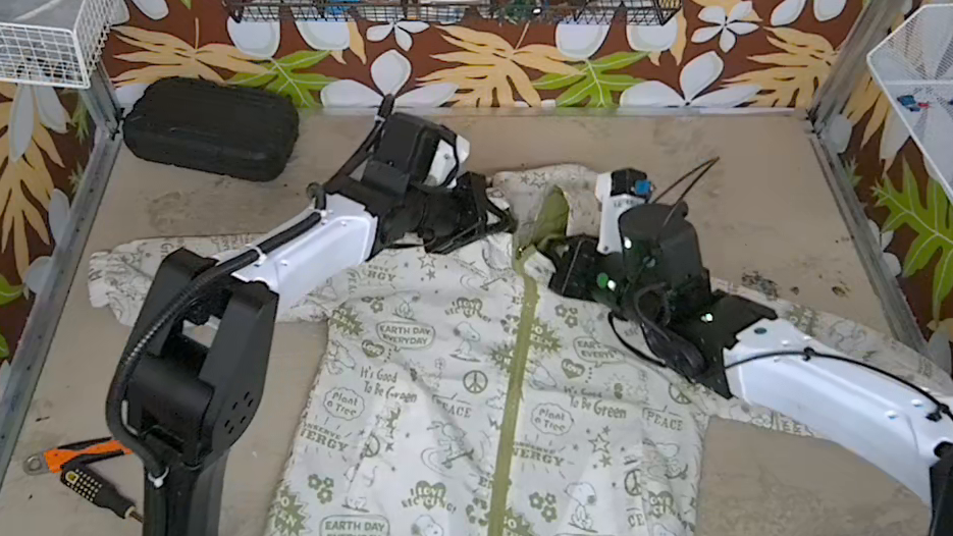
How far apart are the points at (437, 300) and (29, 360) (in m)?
0.558
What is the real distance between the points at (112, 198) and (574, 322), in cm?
70.6
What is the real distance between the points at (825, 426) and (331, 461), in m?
0.538
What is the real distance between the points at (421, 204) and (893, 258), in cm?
75.1
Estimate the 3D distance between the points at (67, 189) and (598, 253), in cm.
82.7
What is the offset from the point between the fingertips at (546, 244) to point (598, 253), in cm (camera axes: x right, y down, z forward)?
3.9, 0.2, -9.5
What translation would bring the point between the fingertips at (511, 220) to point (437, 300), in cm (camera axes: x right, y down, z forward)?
-9.0, 10.9, 6.7
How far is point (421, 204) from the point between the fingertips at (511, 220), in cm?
16.1
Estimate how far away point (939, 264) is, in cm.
99.4
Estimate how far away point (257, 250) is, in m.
0.574
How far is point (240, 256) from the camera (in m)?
0.578
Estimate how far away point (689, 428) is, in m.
0.887
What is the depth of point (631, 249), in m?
0.678
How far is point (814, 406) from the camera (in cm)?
54.9
